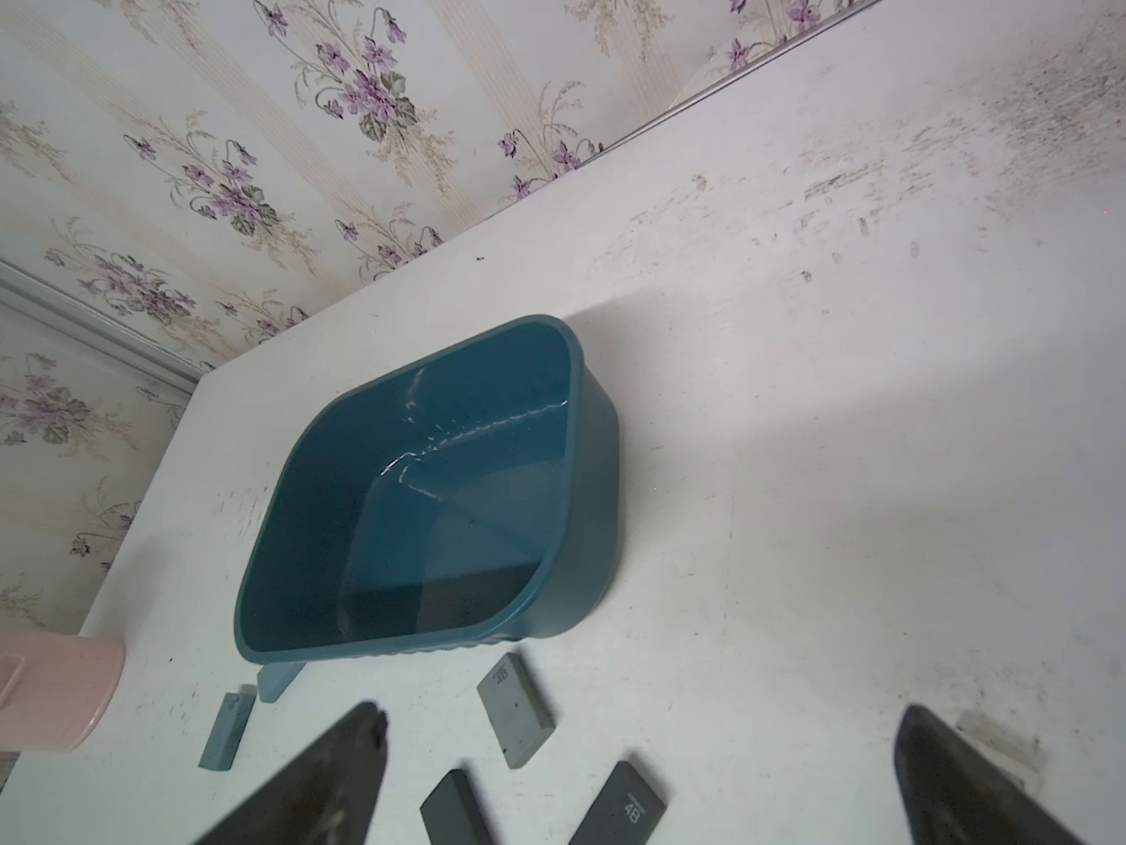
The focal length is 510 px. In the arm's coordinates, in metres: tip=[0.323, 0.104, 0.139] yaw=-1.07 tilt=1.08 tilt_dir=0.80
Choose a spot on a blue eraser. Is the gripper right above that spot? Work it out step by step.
Blue eraser: at (278, 681)
Going straight down, the gripper lands at: (799, 754)
Gap right in the image ≈ -0.347 m
Gap up in the image ≈ 0.041 m
Image right, in the arm's axes = (cos(yaw), sin(yaw)) = (cos(-1.07), sin(-1.07)) = (0.480, -0.877)
Image up, in the arm's axes = (-sin(yaw), cos(yaw)) = (0.877, 0.480)
Move = gap right × image right + gap up × image up = -0.347 × (0.480, -0.877) + 0.041 × (0.877, 0.480) = (-0.131, 0.324) m
New position = tip + move = (0.323, 0.104) + (-0.131, 0.324) = (0.192, 0.428) m
Distance to move = √((-0.131)² + 0.324²) = 0.349 m
Lined up (within 0.02 m)? 0.349 ≥ 0.02, so no
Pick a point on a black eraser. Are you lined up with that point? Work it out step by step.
Black eraser: at (622, 817)
Going straight down, the gripper lands at: (799, 754)
Gap right in the image ≈ -0.073 m
Gap up in the image ≈ -0.021 m
Image right, in the arm's axes = (cos(yaw), sin(yaw)) = (cos(-1.07), sin(-1.07)) = (0.480, -0.877)
Image up, in the arm's axes = (-sin(yaw), cos(yaw)) = (0.877, 0.480)
Move = gap right × image right + gap up × image up = -0.073 × (0.480, -0.877) + (-0.021) × (0.877, 0.480) = (-0.053, 0.054) m
New position = tip + move = (0.323, 0.104) + (-0.053, 0.054) = (0.270, 0.158) m
Distance to move = √((-0.053)² + 0.054²) = 0.076 m
Lined up (within 0.02 m)? 0.076 ≥ 0.02, so no
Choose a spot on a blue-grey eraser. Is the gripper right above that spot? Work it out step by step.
Blue-grey eraser: at (238, 703)
Going straight down, the gripper lands at: (799, 754)
Gap right in the image ≈ -0.389 m
Gap up in the image ≈ 0.029 m
Image right, in the arm's axes = (cos(yaw), sin(yaw)) = (cos(-1.07), sin(-1.07)) = (0.480, -0.877)
Image up, in the arm's axes = (-sin(yaw), cos(yaw)) = (0.877, 0.480)
Move = gap right × image right + gap up × image up = -0.389 × (0.480, -0.877) + 0.029 × (0.877, 0.480) = (-0.161, 0.355) m
New position = tip + move = (0.323, 0.104) + (-0.161, 0.355) = (0.162, 0.459) m
Distance to move = √((-0.161)² + 0.355²) = 0.390 m
Lined up (within 0.02 m)? 0.390 ≥ 0.02, so no
